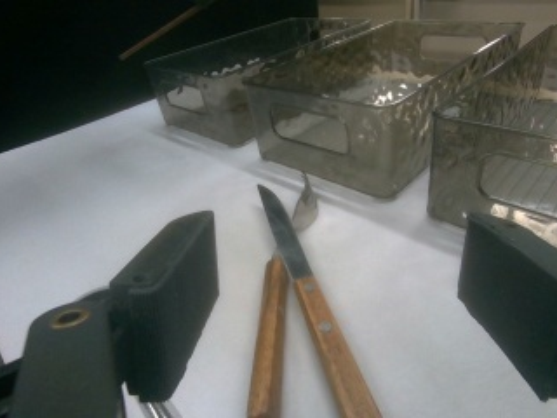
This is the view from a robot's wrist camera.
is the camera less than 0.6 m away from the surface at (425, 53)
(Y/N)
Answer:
Y
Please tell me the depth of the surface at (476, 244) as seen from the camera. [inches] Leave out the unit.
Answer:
3.4
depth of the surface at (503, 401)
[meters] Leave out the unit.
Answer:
0.156
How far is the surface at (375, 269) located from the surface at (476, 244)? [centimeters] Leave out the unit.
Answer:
14.9
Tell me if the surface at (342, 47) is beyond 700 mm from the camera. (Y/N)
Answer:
N
